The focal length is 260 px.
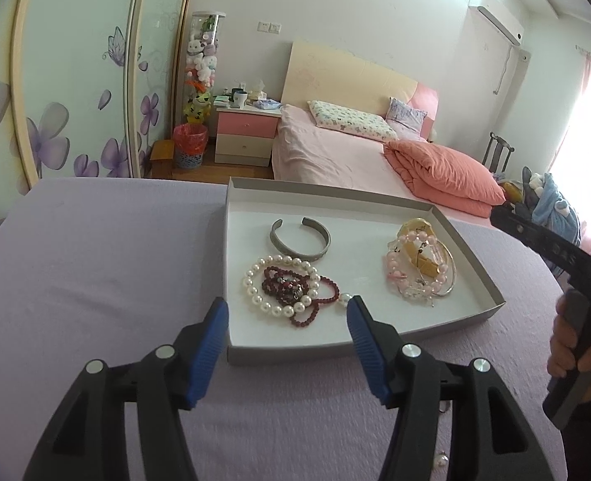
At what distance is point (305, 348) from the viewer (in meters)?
0.156

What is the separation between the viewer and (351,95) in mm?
1871

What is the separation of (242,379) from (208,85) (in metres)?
1.994

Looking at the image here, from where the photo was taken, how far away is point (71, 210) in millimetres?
229

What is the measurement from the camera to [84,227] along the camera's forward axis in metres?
0.218

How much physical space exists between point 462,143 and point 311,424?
10.513ft

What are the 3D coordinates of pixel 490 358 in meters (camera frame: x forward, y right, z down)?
(0.210, 0.231, 0.138)

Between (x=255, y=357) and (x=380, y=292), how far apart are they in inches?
6.02

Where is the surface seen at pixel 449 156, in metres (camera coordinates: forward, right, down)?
(1.185, 0.868, -0.466)

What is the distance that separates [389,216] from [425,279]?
11.9 cm

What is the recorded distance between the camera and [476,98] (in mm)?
1974

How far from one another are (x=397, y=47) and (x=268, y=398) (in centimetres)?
251.8

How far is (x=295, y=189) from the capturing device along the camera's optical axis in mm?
317

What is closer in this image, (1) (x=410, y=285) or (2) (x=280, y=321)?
(2) (x=280, y=321)

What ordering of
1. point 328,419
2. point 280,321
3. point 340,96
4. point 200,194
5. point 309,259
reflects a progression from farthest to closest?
point 340,96, point 200,194, point 309,259, point 280,321, point 328,419

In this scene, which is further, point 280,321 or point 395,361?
point 280,321

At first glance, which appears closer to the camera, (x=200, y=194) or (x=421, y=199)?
(x=200, y=194)

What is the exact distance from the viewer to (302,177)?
1127mm

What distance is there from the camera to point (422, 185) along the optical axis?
1.188m

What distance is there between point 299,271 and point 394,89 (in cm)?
229.7

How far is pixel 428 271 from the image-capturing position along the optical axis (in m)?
0.282

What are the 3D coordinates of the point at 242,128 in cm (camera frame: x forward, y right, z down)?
(169.0, -38.3, -80.8)

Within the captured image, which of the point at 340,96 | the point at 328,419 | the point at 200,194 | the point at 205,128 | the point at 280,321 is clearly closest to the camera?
the point at 328,419
